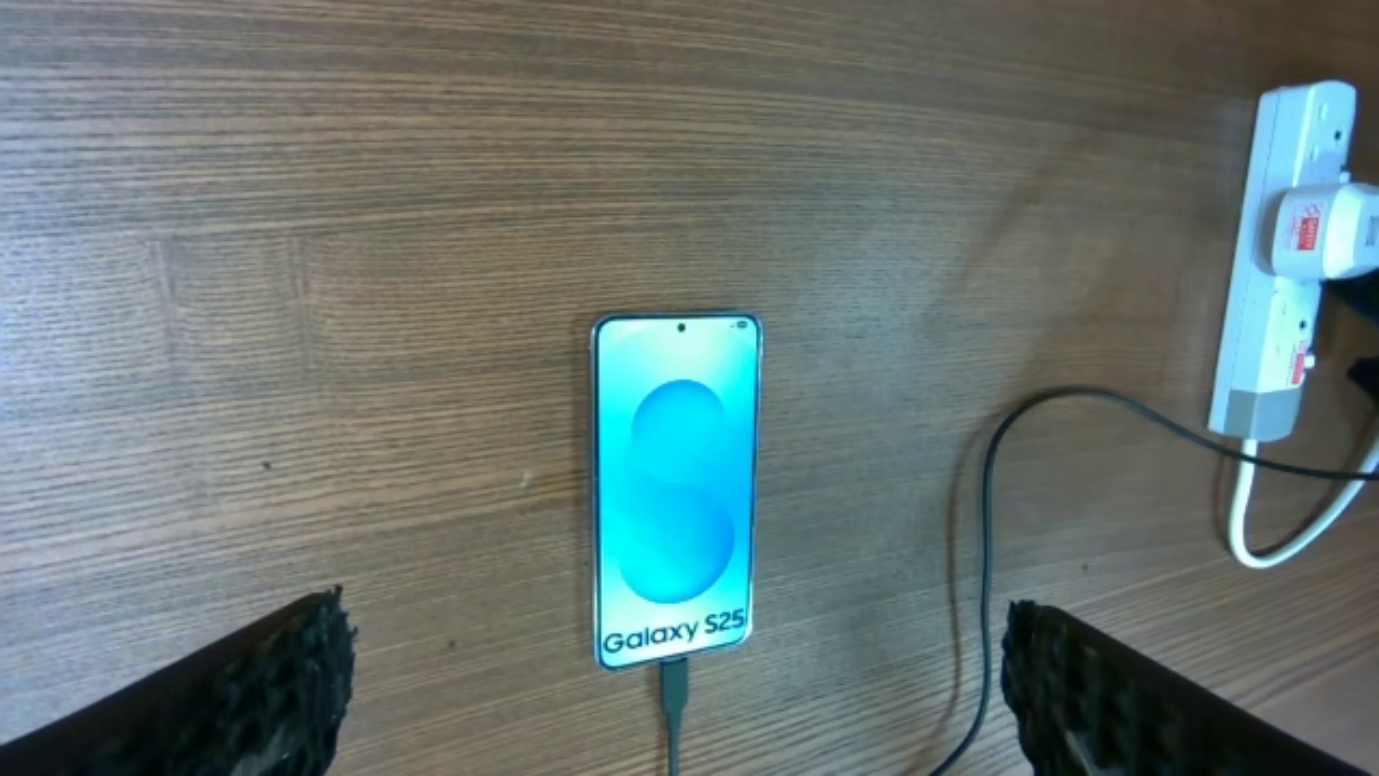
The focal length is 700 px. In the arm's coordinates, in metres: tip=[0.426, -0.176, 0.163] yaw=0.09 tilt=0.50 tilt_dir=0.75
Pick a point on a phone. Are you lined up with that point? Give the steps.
Phone: at (677, 363)
Spot straight below the gripper: (496, 410)
Gap right in the picture ≈ 0.068 m
Gap up in the picture ≈ 0.016 m
Picture right, in the arm's axes = (cos(yaw), sin(yaw)) = (cos(0.09), sin(0.09)) = (0.996, 0.090)
Picture up, in the arm's axes = (-sin(yaw), cos(yaw)) = (-0.090, 0.996)
Move = gap right × picture right + gap up × picture up = 0.068 × (0.996, 0.090) + 0.016 × (-0.090, 0.996) = (0.066, 0.022) m
Goal = tip + move = (0.426, -0.176) + (0.066, 0.022) = (0.492, -0.154) m
Distance to move = √(0.066² + 0.022²) = 0.070 m
Lined up (within 0.02 m)? 0.070 ≥ 0.02, so no
